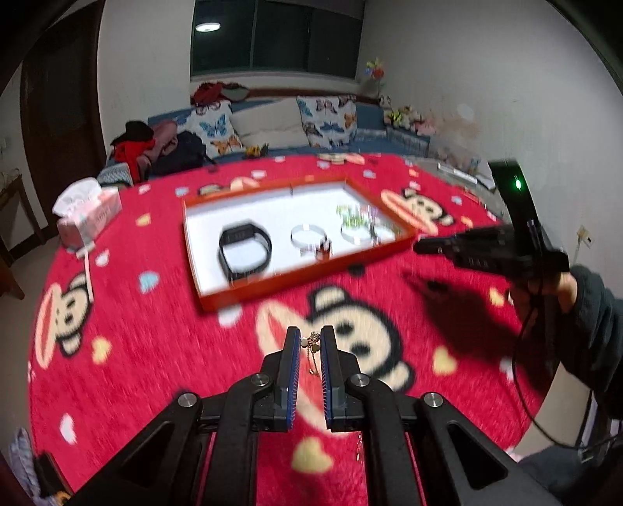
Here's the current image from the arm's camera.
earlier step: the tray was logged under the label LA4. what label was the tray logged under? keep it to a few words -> LA4
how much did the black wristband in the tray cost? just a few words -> can't tell from the photo
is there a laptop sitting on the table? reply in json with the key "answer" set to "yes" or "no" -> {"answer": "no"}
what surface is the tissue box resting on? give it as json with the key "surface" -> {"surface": "table covered with a red patterned cloth"}
Is the tray at <304, 277> less than 0.1 m from the camera? -> no
Estimate the camera's range to the cloth-covered table at <117, 350>. [m] Digits only. -> 0.176
